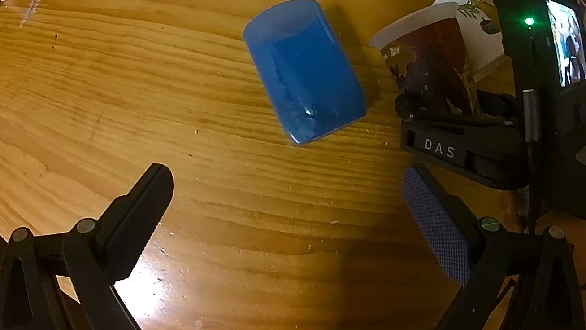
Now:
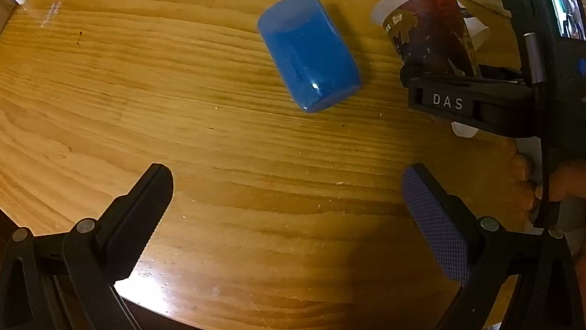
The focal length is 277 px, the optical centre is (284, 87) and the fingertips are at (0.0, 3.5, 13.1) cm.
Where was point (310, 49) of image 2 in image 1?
[304, 65]
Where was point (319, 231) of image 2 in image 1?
[309, 272]
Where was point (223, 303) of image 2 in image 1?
out of view
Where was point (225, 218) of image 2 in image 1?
[207, 255]
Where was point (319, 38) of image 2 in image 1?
[316, 52]
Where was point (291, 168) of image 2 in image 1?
[280, 205]
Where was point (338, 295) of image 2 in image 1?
out of view
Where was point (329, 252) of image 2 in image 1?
[319, 293]
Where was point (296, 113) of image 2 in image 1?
[289, 141]
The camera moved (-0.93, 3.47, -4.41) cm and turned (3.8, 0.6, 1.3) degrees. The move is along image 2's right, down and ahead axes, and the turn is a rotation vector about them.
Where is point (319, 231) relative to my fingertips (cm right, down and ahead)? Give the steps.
Same point in image 1: (309, 272)
Lens distortion: too large to triangulate
Estimated depth ≈ 22.6 cm
Right of the camera ≈ 3.2 cm
Down from the camera ≈ 13.1 cm
Offset = (right, down, depth) − fingertips = (3.2, 13.1, 22.6) − (0.0, 3.5, 13.1) = (3.2, 9.6, 9.5) cm
Between the fingers? no
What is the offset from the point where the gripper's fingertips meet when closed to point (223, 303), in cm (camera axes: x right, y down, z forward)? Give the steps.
Same point in image 1: out of view, so can't triangulate
Estimated depth ≈ 19.5 cm
Right of the camera ≈ -5.7 cm
Down from the camera ≈ 20.2 cm
Offset = (right, down, depth) − fingertips = (-5.7, 20.2, 19.5) − (0.0, 3.5, 13.1) = (-5.7, 16.7, 6.4) cm
Between the fingers? no
